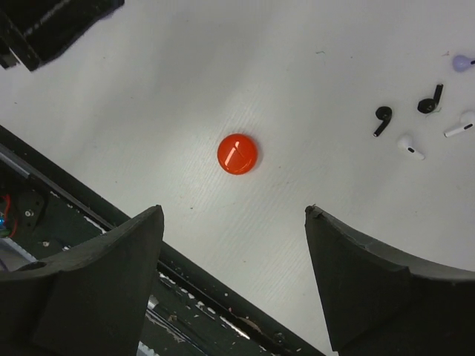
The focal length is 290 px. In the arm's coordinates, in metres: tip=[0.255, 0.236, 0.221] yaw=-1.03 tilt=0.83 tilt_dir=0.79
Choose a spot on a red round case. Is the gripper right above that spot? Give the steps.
Red round case: at (237, 153)
Where the gripper would land: (280, 178)
Gap right in the image ≈ -0.048 m
Gap up in the image ≈ 0.029 m
Image right, in the arm's axes = (cos(yaw), sin(yaw)) = (cos(-1.03), sin(-1.03)) = (0.515, -0.857)
Image up, in the arm's axes = (-sin(yaw), cos(yaw)) = (0.857, 0.515)
Move = gap right × image right + gap up × image up = -0.048 × (0.515, -0.857) + 0.029 × (0.857, 0.515) = (0.000, 0.056) m
Goal = tip + move = (0.255, 0.236) + (0.000, 0.056) = (0.255, 0.292) m
Distance to move = √(0.000² + 0.056²) = 0.056 m
Lined up (within 0.02 m)? 0.056 ≥ 0.02, so no
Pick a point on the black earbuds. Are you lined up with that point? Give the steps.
Black earbuds: at (382, 119)
Where the gripper would land: (280, 178)
Gap right in the image ≈ 0.110 m
Gap up in the image ≈ 0.066 m
Image right, in the arm's axes = (cos(yaw), sin(yaw)) = (cos(-1.03), sin(-1.03)) = (0.515, -0.857)
Image up, in the arm's axes = (-sin(yaw), cos(yaw)) = (0.857, 0.515)
Move = gap right × image right + gap up × image up = 0.110 × (0.515, -0.857) + 0.066 × (0.857, 0.515) = (0.113, -0.060) m
Goal = tip + move = (0.255, 0.236) + (0.113, -0.060) = (0.368, 0.176) m
Distance to move = √(0.113² + (-0.060)²) = 0.128 m
Lined up (within 0.02 m)? 0.128 ≥ 0.02, so no
